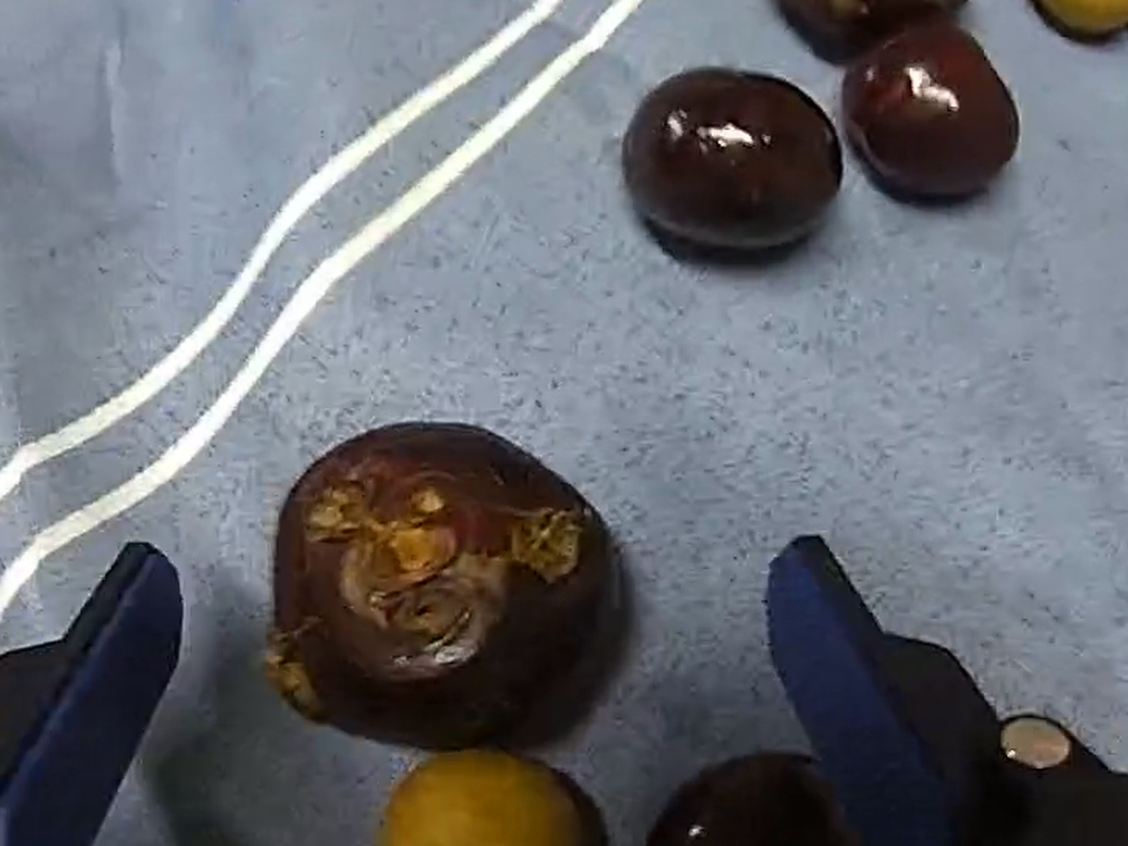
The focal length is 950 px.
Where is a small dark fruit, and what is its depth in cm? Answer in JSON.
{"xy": [441, 576], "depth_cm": 11.5}
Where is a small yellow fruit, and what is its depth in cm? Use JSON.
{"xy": [485, 834], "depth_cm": 10.1}
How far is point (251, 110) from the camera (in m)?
0.175
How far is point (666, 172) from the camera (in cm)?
14.2
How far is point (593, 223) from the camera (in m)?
0.159
